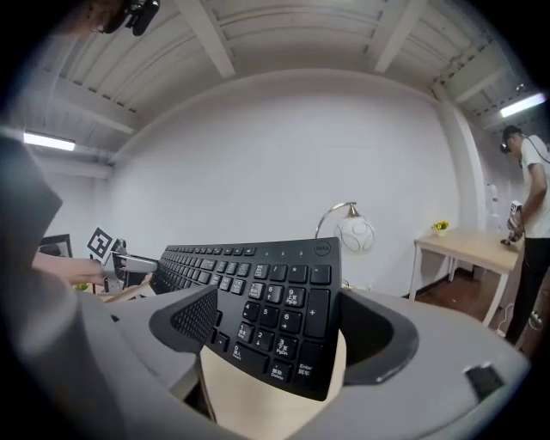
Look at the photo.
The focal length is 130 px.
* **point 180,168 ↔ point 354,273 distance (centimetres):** 186.0
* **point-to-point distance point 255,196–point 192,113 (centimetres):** 126.2
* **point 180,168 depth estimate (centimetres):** 103.8
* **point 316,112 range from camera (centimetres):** 96.1
